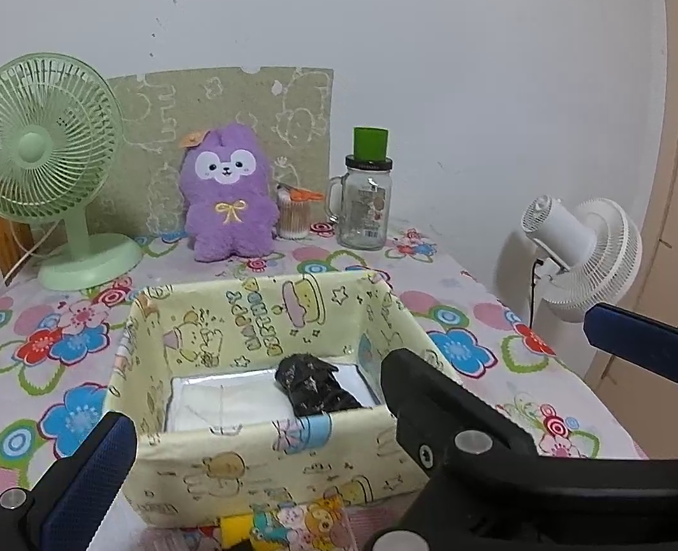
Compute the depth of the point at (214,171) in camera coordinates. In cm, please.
~53.8cm.

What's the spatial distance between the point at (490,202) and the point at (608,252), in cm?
~28.7cm.

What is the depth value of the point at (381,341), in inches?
~11.8in.

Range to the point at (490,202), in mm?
~824mm.

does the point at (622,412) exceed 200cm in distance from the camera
No.

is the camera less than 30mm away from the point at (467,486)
No.

